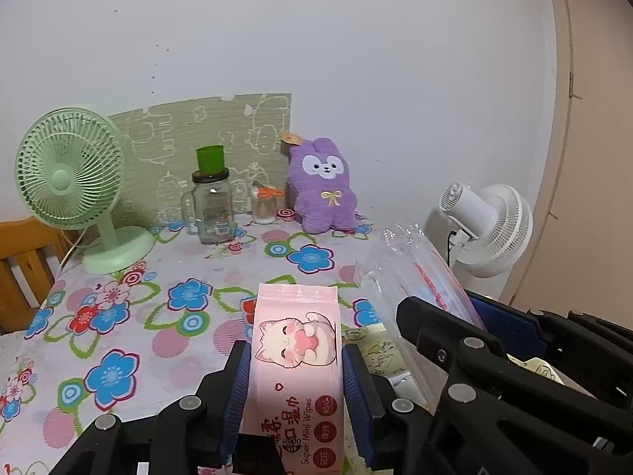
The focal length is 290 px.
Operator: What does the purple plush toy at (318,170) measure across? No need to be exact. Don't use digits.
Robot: one hundred eighteen millimetres
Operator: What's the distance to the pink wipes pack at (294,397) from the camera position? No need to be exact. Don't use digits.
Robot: one hundred six millimetres
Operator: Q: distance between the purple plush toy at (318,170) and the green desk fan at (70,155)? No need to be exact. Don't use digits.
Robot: four hundred sixty-eight millimetres
